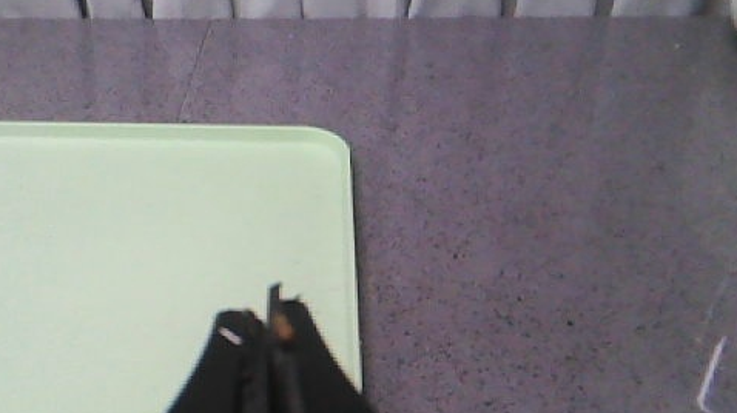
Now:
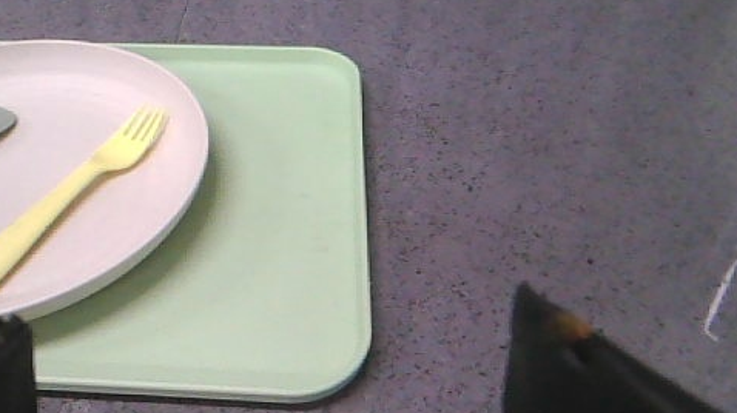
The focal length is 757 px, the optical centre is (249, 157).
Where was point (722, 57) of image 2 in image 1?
[690, 137]
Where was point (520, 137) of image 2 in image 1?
[502, 209]
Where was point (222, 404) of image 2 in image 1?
out of view
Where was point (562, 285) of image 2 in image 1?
[543, 346]
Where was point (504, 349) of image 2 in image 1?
[489, 405]
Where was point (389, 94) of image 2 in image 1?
[378, 170]
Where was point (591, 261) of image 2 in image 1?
[571, 323]
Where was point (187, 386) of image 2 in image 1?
out of view
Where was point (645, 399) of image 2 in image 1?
on the gripper
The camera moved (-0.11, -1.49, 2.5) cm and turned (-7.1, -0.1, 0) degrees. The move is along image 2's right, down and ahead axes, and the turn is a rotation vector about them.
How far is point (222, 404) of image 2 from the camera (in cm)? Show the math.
Same point in image 1: out of view, so can't triangulate
Depth ≈ 31.4 cm
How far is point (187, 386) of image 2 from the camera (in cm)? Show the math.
Same point in image 1: out of view, so can't triangulate
Depth ≈ 31.2 cm
